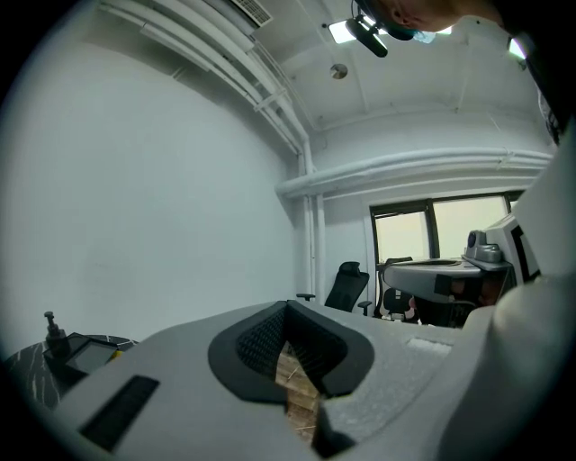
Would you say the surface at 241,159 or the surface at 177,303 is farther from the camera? The surface at 241,159.
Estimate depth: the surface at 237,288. Approx. 1.10 m.
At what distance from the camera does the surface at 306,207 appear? Approx. 1.79 m.
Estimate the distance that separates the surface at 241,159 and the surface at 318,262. Approx. 1.46 m.
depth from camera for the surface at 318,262 Approx. 1.61 m.
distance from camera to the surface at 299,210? Approx. 2.05 m.
